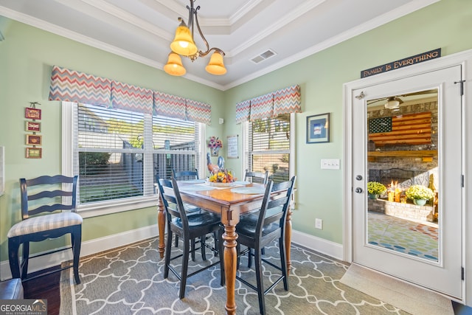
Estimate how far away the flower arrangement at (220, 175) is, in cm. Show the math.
Edges: (208, 178), (235, 179)
True size ≈ 29.9 cm
Apparent size = √((235 − 208)² + (179 − 178)²) = 27 px
Focal length ≈ 200 px
Distance = focal length × true size ÷ apparent size = 200 × 29.9 ÷ 27 = 221.5 cm
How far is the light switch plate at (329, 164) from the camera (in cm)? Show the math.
Edges: (320, 164), (340, 164)
True size ≈ 24.7 cm
Apparent size = 340 − 320 = 20 px
Distance = focal length × true size ÷ apparent size = 200 × 24.7 ÷ 20 = 247.0 cm
